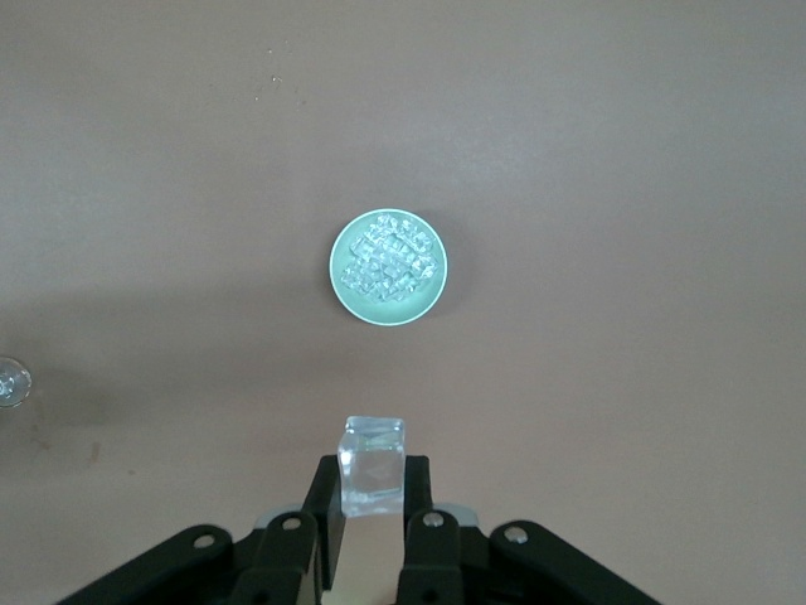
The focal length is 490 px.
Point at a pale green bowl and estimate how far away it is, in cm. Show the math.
Location: (382, 314)
Edge pixels: (330, 267), (447, 267)
Span in the image = 447 - 330 = 117 px
True span: about 13.4 cm
Depth = focal length * true span / span in the image = 490 * 13.4 / 117 = 56.1 cm
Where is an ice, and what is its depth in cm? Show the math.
Location: (370, 448)
Edge pixels: (372, 417), (372, 514)
Span in the image = 514 - 417 = 97 px
True span: about 3.1 cm
Depth = focal length * true span / span in the image = 490 * 3.1 / 97 = 15.7 cm
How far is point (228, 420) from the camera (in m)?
0.642
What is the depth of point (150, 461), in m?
0.652
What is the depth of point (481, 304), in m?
0.617
